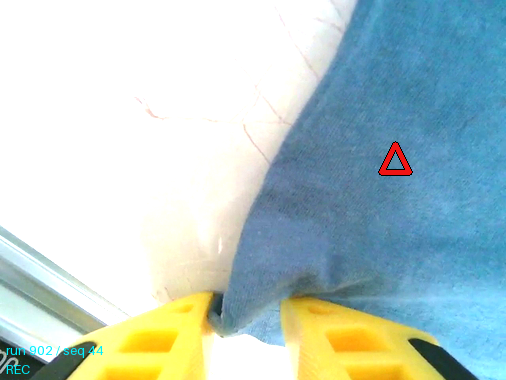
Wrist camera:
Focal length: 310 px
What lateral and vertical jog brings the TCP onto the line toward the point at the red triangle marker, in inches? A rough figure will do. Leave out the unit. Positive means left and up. [-1, 2]
